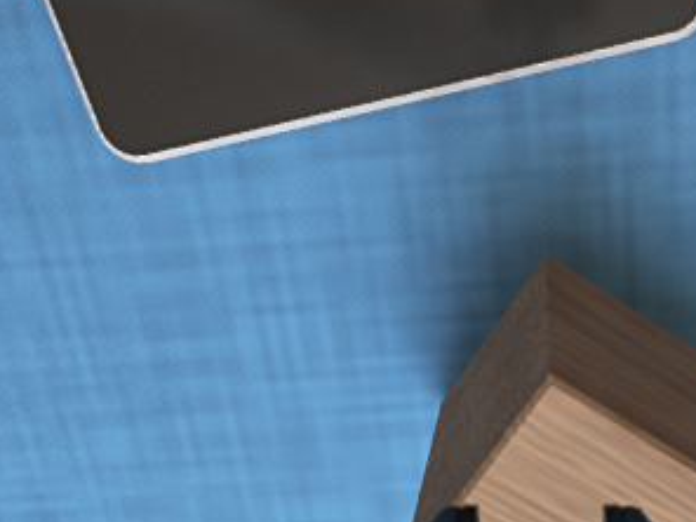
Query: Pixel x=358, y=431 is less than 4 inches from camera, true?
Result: no
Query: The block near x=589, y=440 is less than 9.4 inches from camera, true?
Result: yes
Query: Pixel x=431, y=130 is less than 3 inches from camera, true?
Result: no
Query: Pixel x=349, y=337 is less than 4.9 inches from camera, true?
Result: no
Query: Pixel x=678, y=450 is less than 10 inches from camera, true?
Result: yes
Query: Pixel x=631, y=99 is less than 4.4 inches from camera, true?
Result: no
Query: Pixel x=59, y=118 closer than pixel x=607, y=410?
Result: no
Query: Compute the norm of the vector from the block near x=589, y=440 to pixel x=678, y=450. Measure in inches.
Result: 0.7
